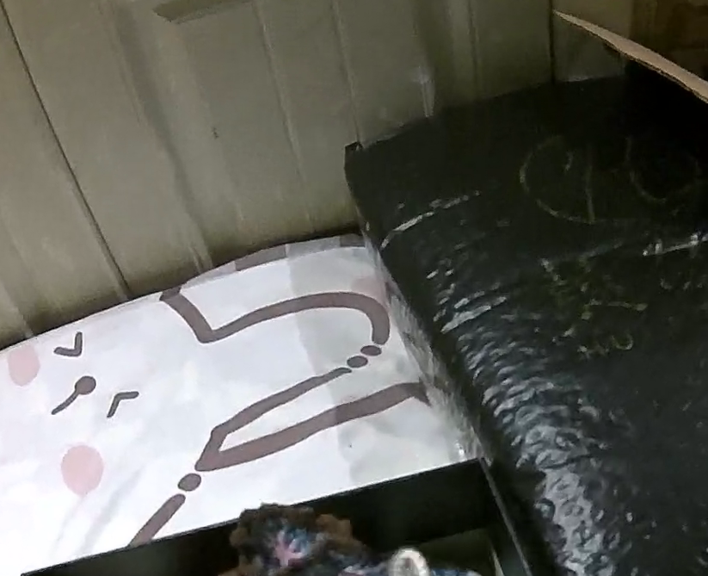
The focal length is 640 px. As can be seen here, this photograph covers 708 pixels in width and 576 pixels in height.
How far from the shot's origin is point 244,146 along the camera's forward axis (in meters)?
0.439

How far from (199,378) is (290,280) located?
0.321ft

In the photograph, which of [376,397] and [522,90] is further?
[522,90]

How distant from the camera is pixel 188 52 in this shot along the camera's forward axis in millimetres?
391

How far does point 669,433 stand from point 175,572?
197 millimetres

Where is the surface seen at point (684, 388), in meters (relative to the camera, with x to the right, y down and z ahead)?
(0.122, 0.033, 0.212)

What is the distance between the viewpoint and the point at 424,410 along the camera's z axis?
33.6cm

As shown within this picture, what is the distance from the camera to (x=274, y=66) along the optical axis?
41.0cm

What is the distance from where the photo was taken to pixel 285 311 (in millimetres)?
427

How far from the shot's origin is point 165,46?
38.4 centimetres

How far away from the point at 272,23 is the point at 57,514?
0.326 metres

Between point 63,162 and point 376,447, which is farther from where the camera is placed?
point 63,162

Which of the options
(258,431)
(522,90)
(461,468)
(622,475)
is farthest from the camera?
(522,90)

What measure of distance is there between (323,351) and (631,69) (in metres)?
0.313

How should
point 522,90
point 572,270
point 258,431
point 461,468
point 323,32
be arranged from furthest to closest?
point 522,90 > point 323,32 > point 258,431 > point 572,270 > point 461,468

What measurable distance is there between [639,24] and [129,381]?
0.449 meters

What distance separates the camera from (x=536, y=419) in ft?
0.729

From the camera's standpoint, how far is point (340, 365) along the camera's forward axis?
0.376 metres

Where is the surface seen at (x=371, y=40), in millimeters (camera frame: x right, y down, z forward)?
(7, -168, 411)

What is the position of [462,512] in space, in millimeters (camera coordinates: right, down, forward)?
(42, 88, 239)

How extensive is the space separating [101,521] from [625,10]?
1.605ft

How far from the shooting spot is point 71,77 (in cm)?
37.9
